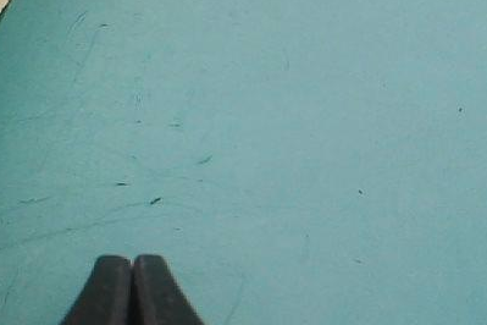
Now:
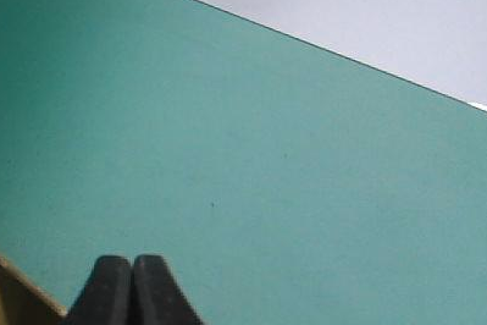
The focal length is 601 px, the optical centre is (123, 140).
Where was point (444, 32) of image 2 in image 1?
out of view
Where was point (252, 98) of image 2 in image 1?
out of view
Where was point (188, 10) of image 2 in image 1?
out of view
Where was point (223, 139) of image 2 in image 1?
out of view
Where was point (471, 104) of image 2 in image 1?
out of view
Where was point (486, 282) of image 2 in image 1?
out of view
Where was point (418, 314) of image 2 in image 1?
out of view
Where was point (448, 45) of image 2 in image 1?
out of view
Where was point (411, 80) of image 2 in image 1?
out of view
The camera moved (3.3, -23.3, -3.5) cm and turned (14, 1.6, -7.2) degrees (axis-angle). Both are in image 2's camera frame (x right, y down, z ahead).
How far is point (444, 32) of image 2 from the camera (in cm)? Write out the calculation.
In image 1: out of view, so can't triangulate
Depth by eye ≈ 62.1 cm
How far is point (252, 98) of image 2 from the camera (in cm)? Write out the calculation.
In image 1: out of view, so can't triangulate
Depth by eye ≈ 55.8 cm
